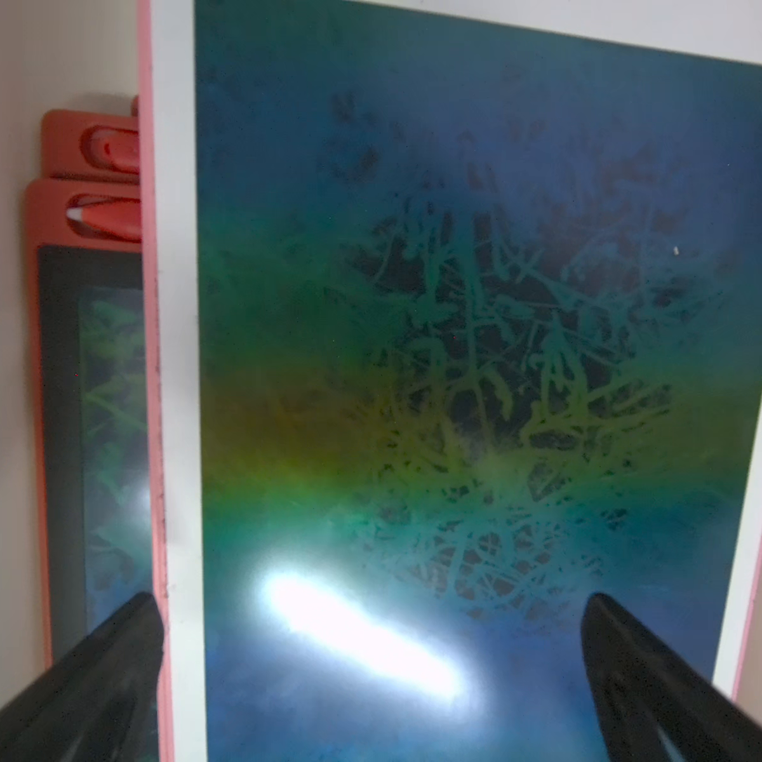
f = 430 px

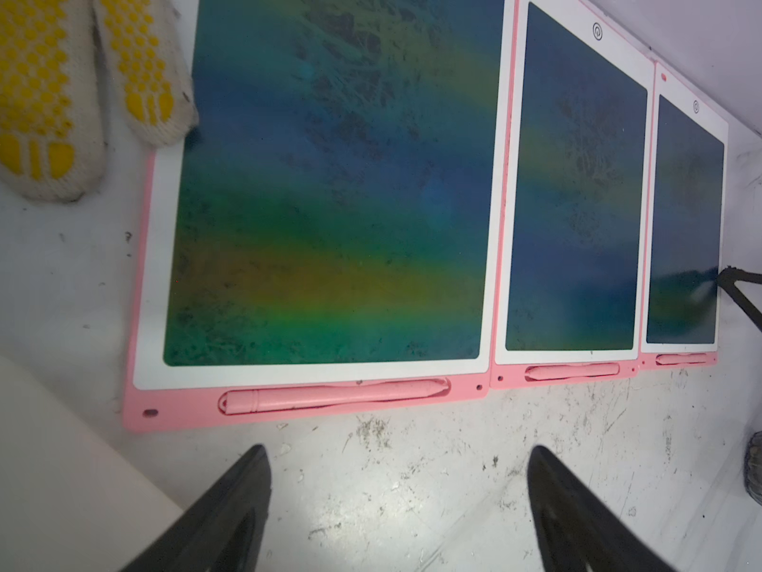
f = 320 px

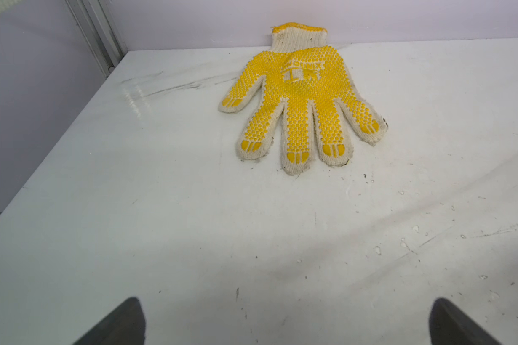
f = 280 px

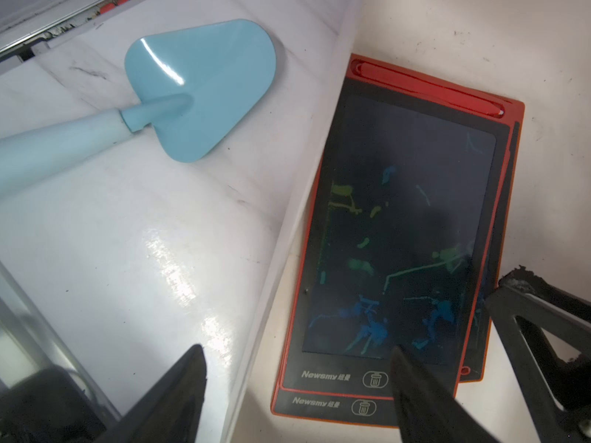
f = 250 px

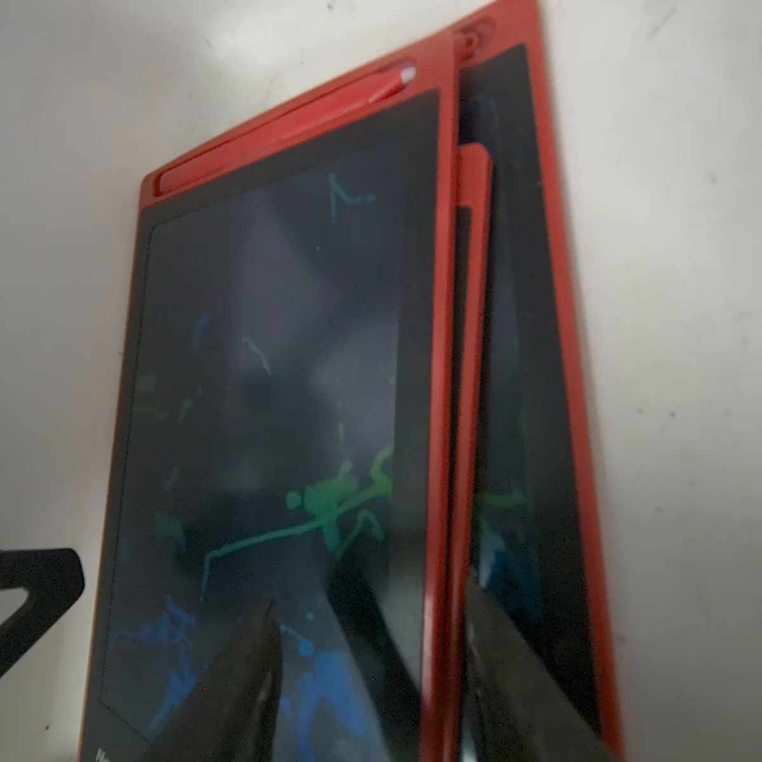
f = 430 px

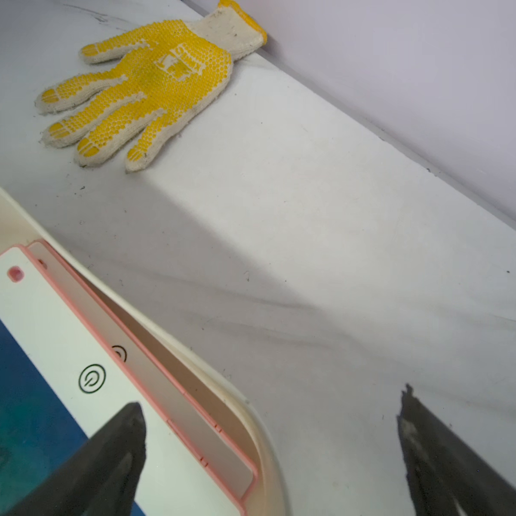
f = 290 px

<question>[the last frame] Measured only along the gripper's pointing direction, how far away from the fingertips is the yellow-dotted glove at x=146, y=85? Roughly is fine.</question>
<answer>10 inches.</answer>
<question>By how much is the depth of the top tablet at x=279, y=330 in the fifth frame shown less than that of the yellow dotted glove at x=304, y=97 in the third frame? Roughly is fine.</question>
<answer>7 inches.</answer>
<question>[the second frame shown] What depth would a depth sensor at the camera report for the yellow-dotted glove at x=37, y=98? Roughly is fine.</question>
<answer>4 inches.</answer>
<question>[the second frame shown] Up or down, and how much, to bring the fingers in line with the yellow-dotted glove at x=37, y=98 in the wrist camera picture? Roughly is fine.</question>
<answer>Up 4 inches.</answer>
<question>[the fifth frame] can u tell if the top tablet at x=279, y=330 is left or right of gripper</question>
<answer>Left.</answer>
